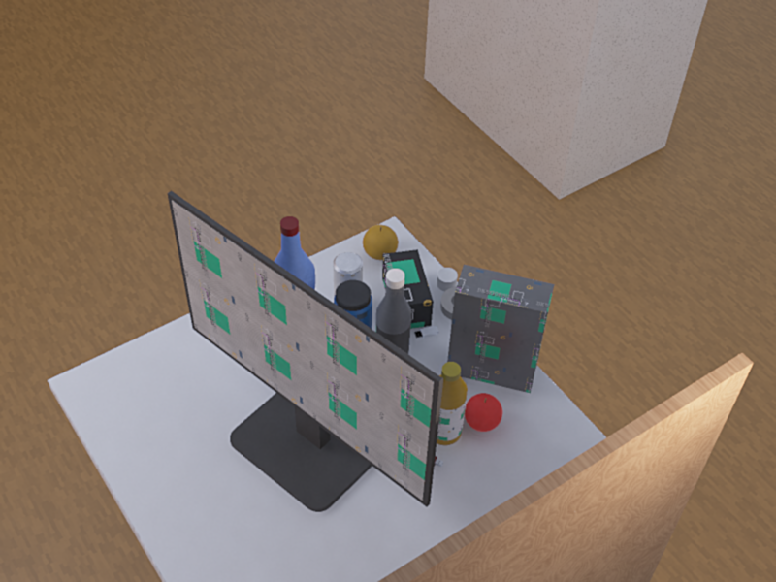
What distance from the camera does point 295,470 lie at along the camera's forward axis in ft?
5.638

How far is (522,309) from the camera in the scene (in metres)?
1.687

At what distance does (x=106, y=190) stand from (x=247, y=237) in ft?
1.709

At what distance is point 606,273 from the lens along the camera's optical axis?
10.685 feet

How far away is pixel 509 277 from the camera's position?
5.653 ft

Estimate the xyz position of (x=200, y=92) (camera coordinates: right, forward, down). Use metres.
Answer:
(-0.676, 3.788, -0.715)

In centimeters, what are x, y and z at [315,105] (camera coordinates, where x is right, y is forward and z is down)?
(-25.8, 375.6, -66.4)

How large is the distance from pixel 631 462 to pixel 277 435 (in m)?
0.635

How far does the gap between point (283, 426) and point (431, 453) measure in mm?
389

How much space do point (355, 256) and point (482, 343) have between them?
0.279 metres

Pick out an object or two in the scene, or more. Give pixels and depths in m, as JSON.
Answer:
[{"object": "cylinder", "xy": [446, 278], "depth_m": 1.980}, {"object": "box", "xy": [499, 327], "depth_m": 1.735}]

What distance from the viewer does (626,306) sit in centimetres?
317.0

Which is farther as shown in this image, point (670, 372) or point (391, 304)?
point (670, 372)

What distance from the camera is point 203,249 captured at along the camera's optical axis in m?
1.578

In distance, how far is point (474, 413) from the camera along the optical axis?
1751mm

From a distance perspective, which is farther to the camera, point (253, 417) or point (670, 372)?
point (670, 372)

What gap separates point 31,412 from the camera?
2.870 meters

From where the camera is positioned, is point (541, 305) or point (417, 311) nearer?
point (541, 305)
